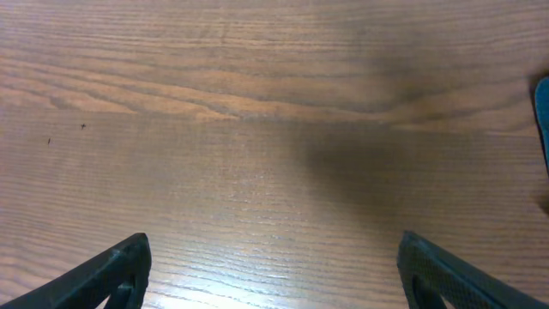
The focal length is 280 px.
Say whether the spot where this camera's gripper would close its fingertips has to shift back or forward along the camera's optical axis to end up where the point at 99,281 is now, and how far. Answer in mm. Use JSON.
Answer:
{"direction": "back", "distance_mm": 25}

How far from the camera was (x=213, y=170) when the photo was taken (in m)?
0.257

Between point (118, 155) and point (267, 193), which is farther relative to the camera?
point (118, 155)

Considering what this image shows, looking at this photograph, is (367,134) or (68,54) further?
(68,54)

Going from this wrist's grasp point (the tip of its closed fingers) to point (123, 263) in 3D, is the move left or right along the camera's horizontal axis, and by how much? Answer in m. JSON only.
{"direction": "left", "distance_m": 0.043}

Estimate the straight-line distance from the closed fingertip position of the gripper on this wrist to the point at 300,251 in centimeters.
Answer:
14.4

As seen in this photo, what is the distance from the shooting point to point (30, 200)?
0.270m

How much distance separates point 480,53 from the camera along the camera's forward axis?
0.257 m

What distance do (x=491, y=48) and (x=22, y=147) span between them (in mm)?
474

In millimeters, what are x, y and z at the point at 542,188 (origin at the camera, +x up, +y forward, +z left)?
(-28, 220, -216)

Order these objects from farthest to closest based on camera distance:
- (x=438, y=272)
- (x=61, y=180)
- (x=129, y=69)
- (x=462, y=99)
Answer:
(x=129, y=69)
(x=61, y=180)
(x=462, y=99)
(x=438, y=272)

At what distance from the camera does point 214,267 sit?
23.4cm

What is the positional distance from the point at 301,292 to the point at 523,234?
0.583 ft

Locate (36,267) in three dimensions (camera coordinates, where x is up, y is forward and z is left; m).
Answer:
(-0.104, 0.251, 0.215)

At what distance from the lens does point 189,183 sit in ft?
0.840

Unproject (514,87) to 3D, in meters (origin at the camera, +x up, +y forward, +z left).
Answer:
(0.059, 0.245, -0.215)

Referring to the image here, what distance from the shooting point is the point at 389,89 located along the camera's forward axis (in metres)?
0.258

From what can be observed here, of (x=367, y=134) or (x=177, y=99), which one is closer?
(x=367, y=134)

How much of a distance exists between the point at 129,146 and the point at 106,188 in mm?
45

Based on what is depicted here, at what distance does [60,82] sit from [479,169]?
423 millimetres

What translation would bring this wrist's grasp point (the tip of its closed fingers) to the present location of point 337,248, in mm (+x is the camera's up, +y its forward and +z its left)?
(-43, 132, -54)

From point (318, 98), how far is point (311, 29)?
3.06 inches

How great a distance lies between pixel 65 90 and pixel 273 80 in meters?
0.227

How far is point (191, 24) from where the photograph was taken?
11.98 inches

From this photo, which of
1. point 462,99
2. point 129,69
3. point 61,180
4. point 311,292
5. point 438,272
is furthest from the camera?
point 129,69

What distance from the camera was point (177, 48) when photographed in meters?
0.298

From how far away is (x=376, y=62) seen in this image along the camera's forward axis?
0.875ft
